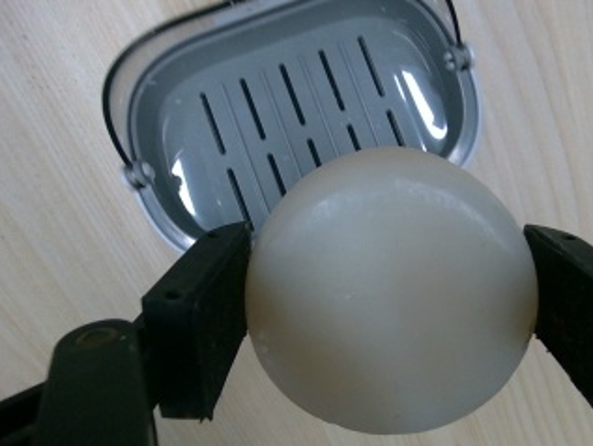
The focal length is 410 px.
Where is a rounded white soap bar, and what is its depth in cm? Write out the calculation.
Location: (391, 276)
Opposite edges: (247, 291), (535, 291)
Size in the image = 535 − 247 = 288 px
True size ≈ 5.8 cm
Distance = focal length × true size ÷ size in the image = 410 × 5.8 ÷ 288 = 8.3 cm
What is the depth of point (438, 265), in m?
0.076
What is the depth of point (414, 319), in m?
0.078
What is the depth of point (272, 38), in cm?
18.0
